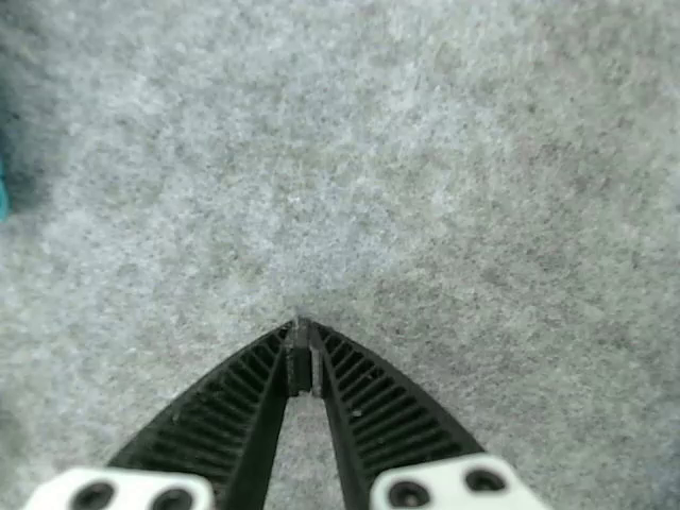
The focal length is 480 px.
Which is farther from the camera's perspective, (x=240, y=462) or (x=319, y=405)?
(x=319, y=405)

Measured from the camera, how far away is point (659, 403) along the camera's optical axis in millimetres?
130

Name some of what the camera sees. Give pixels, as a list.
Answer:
- teal shirt (3,196)

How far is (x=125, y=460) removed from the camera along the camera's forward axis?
0.264 feet

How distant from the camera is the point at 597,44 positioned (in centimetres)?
11.0

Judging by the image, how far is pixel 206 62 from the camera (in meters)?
0.106

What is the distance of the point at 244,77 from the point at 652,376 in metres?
0.128

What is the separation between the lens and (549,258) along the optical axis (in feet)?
0.391

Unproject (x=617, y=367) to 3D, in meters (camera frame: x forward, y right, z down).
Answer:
(0.126, 0.075, 0.030)

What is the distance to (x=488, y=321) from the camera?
0.398 ft

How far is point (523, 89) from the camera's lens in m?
0.111

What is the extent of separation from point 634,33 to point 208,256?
11.1 centimetres

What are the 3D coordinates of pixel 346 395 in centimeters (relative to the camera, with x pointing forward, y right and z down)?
(9.6, 0.4, 2.9)

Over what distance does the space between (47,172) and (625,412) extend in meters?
0.156

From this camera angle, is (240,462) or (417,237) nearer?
(240,462)

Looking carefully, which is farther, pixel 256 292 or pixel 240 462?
pixel 256 292

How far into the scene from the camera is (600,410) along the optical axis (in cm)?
12.9

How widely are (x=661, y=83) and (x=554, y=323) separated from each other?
6.2 cm
